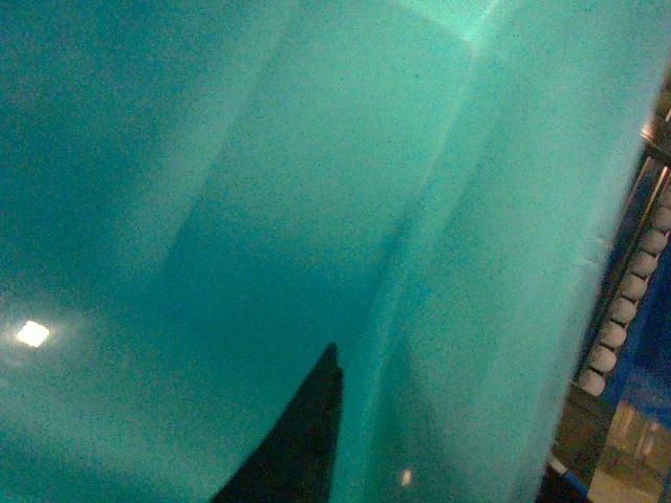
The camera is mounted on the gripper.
The distance from the camera to the spot at column 151, row 358 is 15 cm.
The image puts the spot at column 375, row 55 at a depth of 17 cm.
From the lens, the spot at column 243, row 193 is about 15 cm away.
The spot at column 303, row 204 appears at a camera distance of 16 cm.
The camera is separated from the spot at column 473, row 55 by 17 cm.
